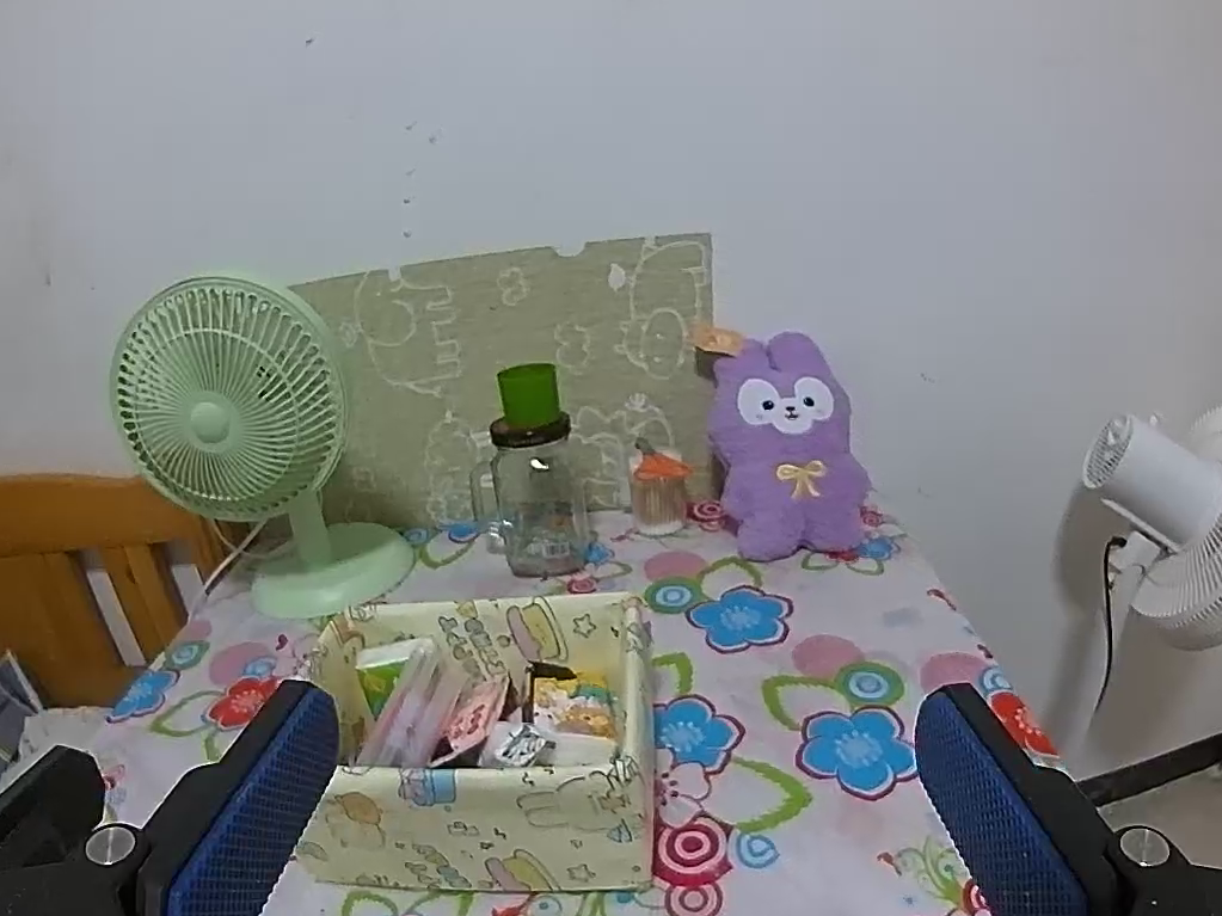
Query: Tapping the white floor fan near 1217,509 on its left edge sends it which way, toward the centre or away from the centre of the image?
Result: away from the centre
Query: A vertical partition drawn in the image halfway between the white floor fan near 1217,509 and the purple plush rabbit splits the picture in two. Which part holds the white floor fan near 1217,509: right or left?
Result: right
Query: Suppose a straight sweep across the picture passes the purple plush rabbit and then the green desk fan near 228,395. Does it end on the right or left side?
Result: left
